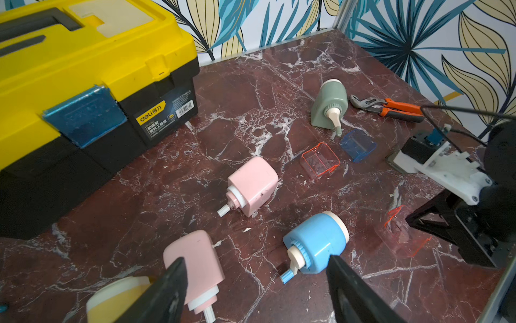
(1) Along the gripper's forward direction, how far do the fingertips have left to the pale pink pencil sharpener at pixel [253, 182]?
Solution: Estimated 0.160 meters.
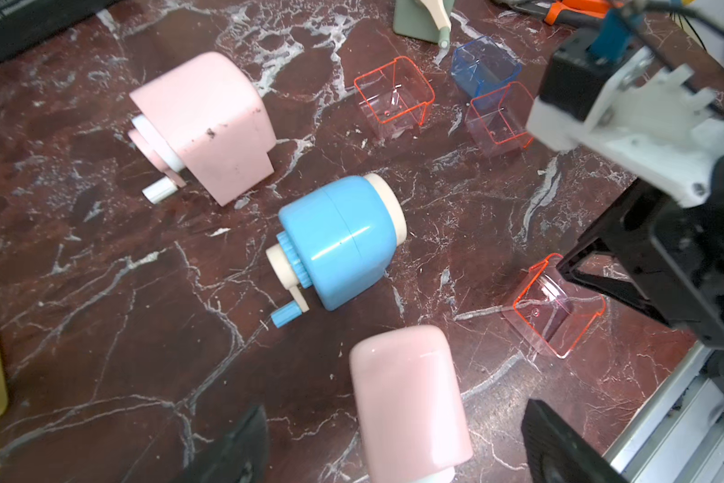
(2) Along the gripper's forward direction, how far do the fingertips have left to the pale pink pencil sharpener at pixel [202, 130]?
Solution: Estimated 0.160 meters.
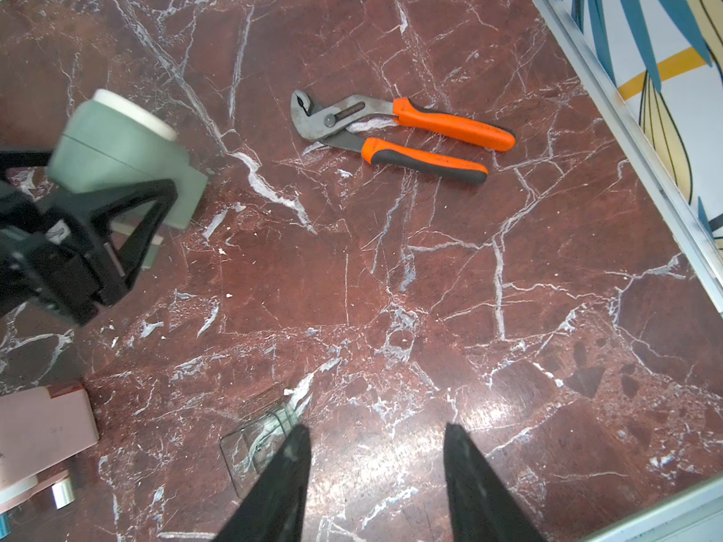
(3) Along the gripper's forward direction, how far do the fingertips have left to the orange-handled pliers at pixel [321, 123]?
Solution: Estimated 0.242 meters.
